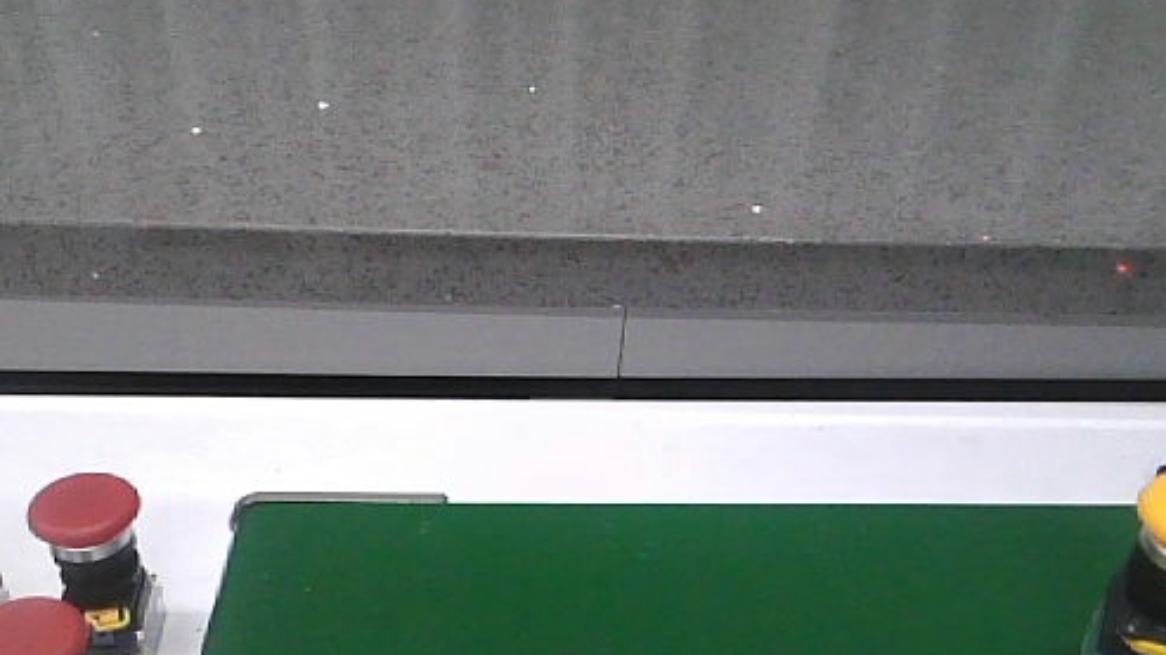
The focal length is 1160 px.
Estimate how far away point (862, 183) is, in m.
0.600
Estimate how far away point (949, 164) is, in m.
0.622
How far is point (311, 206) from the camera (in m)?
0.558
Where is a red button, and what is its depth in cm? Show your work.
Position in the image: (79, 511)
Opposite edges: (29, 510), (138, 510)
Size in the image = 138 - 29 = 109 px
Physical size ≈ 3.7 cm
Depth = focal length * physical size / size in the image = 1160 * 3.7 / 109 = 39.4 cm
